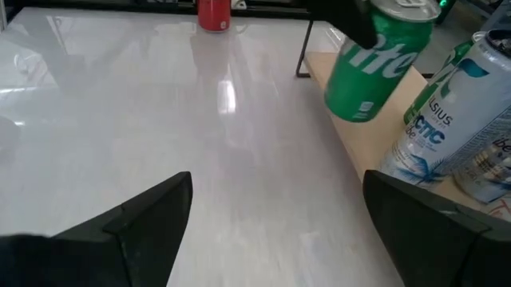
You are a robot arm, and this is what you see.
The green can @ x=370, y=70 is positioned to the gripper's right.
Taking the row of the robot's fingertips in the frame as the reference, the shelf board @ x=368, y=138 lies above it.
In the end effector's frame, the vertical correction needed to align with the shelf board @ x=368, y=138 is 53 mm down.
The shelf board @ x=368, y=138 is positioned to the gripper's right.
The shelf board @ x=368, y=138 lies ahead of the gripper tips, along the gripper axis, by 207 mm.
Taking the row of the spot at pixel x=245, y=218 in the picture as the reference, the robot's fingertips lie above it.
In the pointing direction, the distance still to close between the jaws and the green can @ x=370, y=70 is 140 mm.
